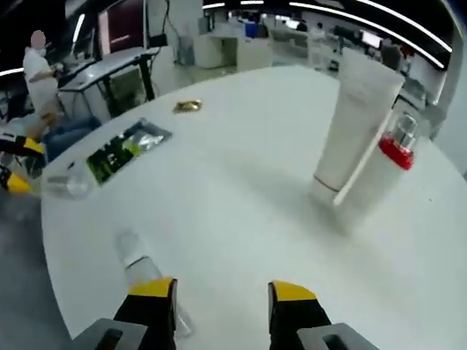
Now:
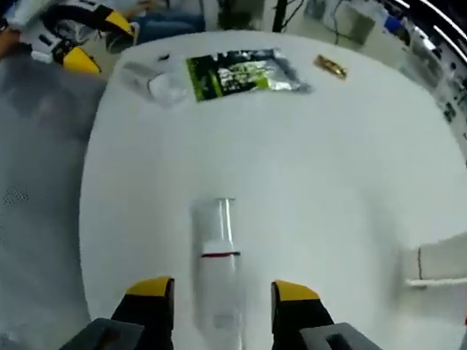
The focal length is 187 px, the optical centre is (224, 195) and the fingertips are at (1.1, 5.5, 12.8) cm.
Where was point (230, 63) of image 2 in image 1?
[113, 148]
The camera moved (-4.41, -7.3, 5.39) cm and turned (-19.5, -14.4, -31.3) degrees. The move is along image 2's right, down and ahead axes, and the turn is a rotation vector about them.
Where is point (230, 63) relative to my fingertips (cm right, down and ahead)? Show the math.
In image 1: (113, 148)
Lens distortion: too large to triangulate
Estimated depth ~ 22.2 cm
Right of the camera ~ 0.9 cm
Down from the camera ~ -19.2 cm
Offset = (right, down, depth) - fingertips = (0.9, -19.2, 22.2) - (1.1, 5.5, 12.8) = (-0.2, -24.7, 9.4) cm
Would the fingertips close on that exact spot? no
